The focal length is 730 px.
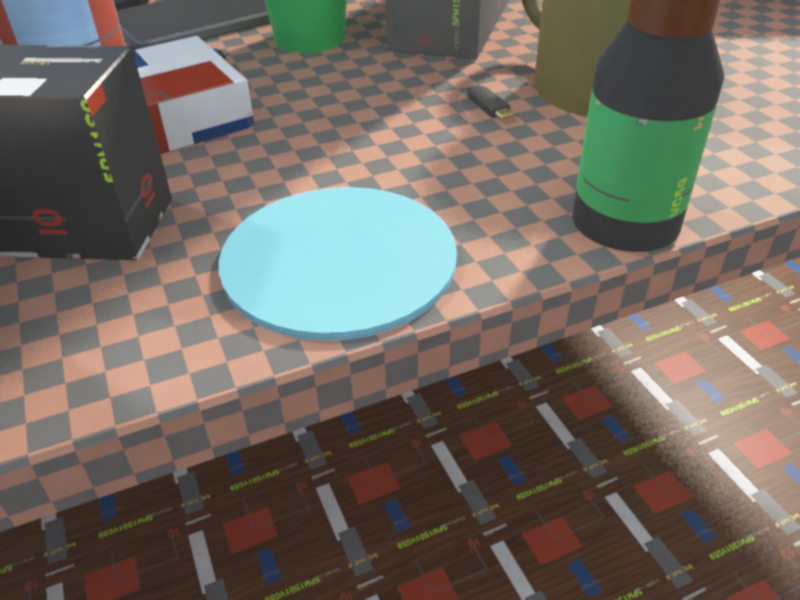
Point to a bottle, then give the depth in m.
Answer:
(648, 125), 0.266 m

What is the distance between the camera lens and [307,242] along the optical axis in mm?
306

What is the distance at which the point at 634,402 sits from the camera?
3.433 feet

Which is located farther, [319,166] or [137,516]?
[137,516]

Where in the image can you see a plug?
[489,102]

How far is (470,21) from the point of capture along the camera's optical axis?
1.439ft

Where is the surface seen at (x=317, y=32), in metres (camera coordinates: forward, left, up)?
(0.458, 0.052, 0.168)

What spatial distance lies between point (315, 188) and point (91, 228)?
3.99 inches

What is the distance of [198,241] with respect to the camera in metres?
0.32

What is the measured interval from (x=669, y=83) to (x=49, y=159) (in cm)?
22.9

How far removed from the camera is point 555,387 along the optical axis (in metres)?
1.07

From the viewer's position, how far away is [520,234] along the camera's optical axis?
12.36 inches

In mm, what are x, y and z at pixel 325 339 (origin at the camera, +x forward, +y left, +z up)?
(267, 27, -14)

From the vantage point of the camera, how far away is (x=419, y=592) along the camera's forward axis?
2.750 ft

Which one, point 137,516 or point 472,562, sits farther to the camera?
point 137,516

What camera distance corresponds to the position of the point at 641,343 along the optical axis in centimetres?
113.6

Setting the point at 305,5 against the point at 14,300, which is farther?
the point at 305,5

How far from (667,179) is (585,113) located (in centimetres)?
12.4

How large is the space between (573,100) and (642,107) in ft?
0.44
